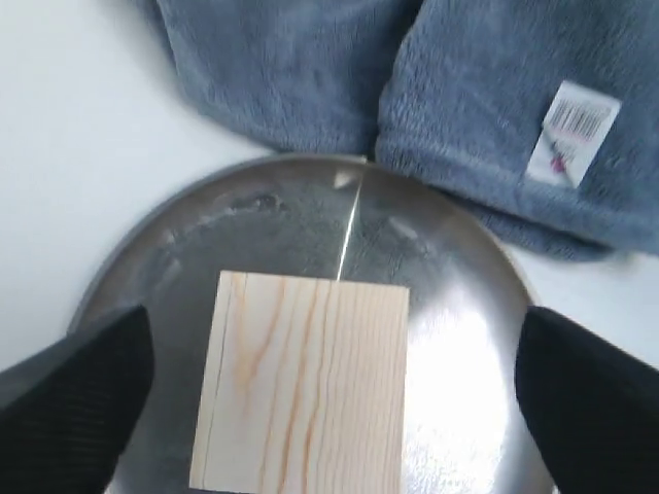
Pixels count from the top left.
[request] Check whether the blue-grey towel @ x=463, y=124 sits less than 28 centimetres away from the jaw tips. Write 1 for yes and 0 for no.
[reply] 1
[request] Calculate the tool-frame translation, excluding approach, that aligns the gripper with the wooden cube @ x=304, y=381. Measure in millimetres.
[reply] In the gripper's frame, pointing the fingers straight at the wooden cube @ x=304, y=381 calls for a shift of 10 millimetres left and 49 millimetres down.
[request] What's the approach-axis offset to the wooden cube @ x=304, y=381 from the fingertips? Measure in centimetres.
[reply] 6.0 centimetres more.
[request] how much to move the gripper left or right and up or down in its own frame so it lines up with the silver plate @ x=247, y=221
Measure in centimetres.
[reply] It's 4.6 centimetres left and 2.5 centimetres down in the gripper's frame.
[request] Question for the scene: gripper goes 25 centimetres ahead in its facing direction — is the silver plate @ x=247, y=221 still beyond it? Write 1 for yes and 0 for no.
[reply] 0
